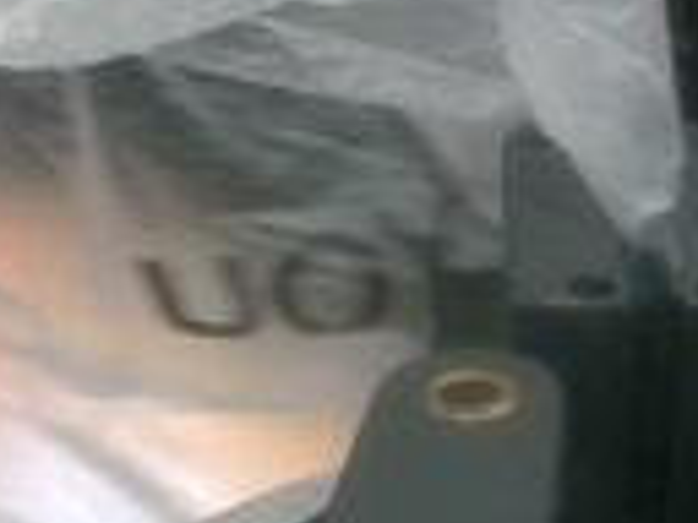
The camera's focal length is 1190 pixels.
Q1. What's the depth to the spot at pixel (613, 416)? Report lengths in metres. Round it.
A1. 0.08 metres.

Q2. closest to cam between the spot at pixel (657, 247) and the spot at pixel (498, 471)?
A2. The spot at pixel (498, 471).

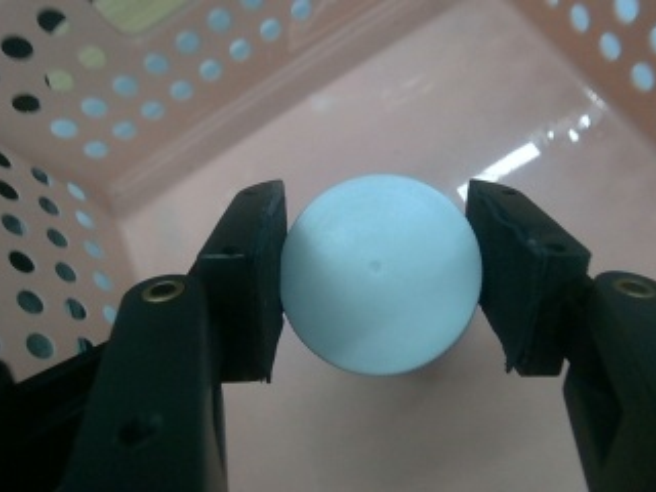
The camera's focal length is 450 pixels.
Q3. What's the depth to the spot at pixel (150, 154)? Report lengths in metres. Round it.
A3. 0.20 metres.

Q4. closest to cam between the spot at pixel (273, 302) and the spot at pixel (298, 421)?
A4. The spot at pixel (273, 302).

